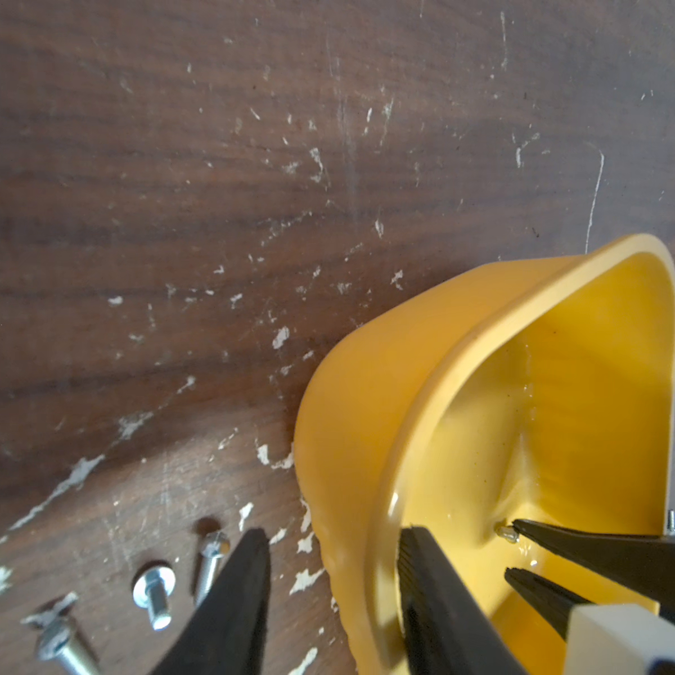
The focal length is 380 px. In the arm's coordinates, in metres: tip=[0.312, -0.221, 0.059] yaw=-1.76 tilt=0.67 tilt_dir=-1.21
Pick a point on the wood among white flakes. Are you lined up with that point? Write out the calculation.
Wood among white flakes: pixel (281, 338)
Spot straight below the gripper: (329, 547)
Offset right in the picture ≈ 0.010 m (as if seen from straight overhead; perspective puts the point's pixel left of the landing spot)
Offset up in the picture ≈ 0.044 m
Picture right, in the arm's axes = (cos(yaw), sin(yaw)) = (cos(-1.76), sin(-1.76)) = (-0.188, -0.982)
Picture up, in the arm's axes = (-sin(yaw), cos(yaw)) = (0.982, -0.188)
Move = offset right × picture right + offset up × picture up = 0.010 × (-0.188, -0.982) + 0.044 × (0.982, -0.188) = (0.041, -0.018) m
New position = tip + move = (0.312, -0.221) + (0.041, -0.018) = (0.353, -0.239) m
Distance to move = √(0.041² + (-0.018)²) = 0.045 m
Lined up (within 0.02 m)? 0.045 ≥ 0.02, so no
